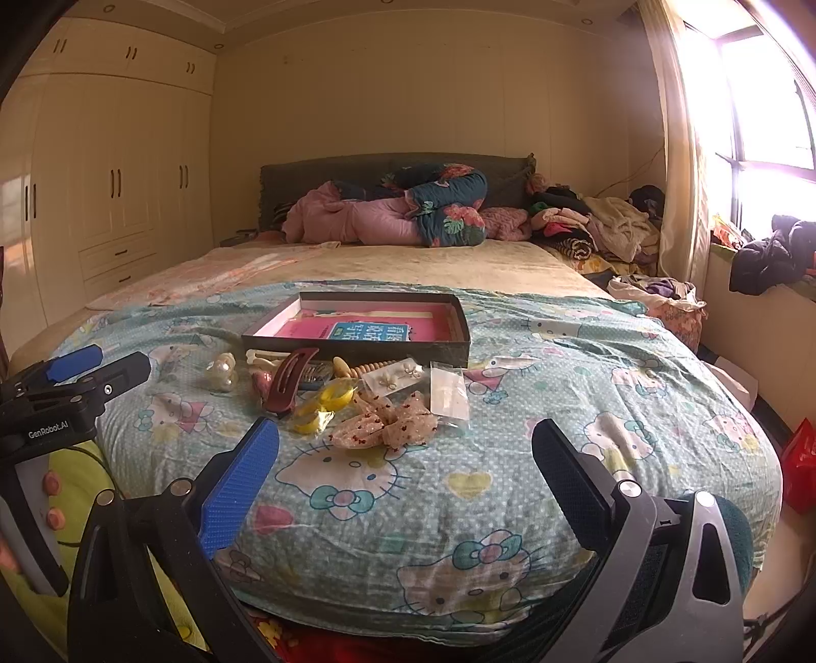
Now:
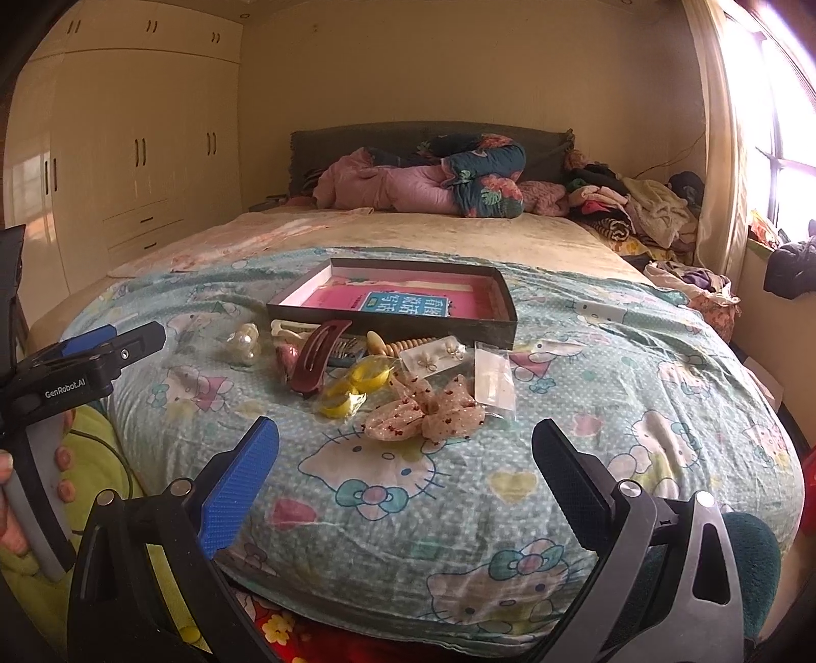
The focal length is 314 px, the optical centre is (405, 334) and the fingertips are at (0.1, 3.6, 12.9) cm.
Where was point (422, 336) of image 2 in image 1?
[383, 360]
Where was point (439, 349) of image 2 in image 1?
[398, 370]
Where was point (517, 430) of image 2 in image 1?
[471, 437]
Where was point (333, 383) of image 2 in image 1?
[303, 404]
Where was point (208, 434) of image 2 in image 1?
[193, 452]
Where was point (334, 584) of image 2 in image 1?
[313, 582]
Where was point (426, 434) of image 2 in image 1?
[387, 441]
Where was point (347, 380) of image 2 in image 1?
[316, 400]
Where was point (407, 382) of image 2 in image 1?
[369, 399]
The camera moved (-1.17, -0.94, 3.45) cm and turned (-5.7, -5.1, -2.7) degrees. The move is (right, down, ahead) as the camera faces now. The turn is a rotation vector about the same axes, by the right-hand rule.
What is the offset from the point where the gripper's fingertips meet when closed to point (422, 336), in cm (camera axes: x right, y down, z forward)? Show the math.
In image 1: (383, 360)
Lens distortion: small
Corrected for the turn = (383, 360) rotated by (5.7, 5.1, 2.7) degrees = (411, 328)
Disparity in x = 411 - 422 = -11 px
Pixels from centre = 411 - 405 = 6 px
Depth = (focal length · move right - pixels from centre · move ahead) / disparity = (314 · (-1.17) - 6 · 3.45) / (-11) = (-367.38 - 20.7) / (-11) = -388.08 / (-11) = 35.3 cm
Right of the camera = (x - centre x) · depth / focal length = (422 - 405) · 35.3 / 314 = 1.9 cm
Down from the camera = (y - centre y) · depth / focal length = (336 - 334) · 35.3 / 314 = 0.2 cm
From the fingertips = (right, down, depth) - fingertips = (1.9, 0.2, 35.3) - (0.1, 3.6, 12.9) = (1.8, -3.4, 22.4) cm
Between the fingers? no
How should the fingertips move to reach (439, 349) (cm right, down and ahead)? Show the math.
In image 1: (398, 370)
Lens distortion: small
Corrected for the turn = (398, 370) rotated by (5.7, 5.1, 2.7) degrees = (425, 339)
Disparity in x = 425 - 439 = -14 px
Pixels from centre = 425 - 405 = 20 px
Depth = (focal length · move right - pixels from centre · move ahead) / disparity = (314 · (-1.17) - 20 · 3.45) / (-14) = (-367.38 - 69) / (-14) = -436.38 / (-14) = 31.2 cm
Right of the camera = (x - centre x) · depth / focal length = (439 - 405) · 31.2 / 314 = 3.4 cm
Down from the camera = (y - centre y) · depth / focal length = (349 - 334) · 31.2 / 314 = 1.5 cm
From the fingertips = (right, down, depth) - fingertips = (3.4, 1.5, 31.2) - (0.1, 3.6, 12.9) = (3.3, -2.1, 18.3) cm
Between the fingers? no
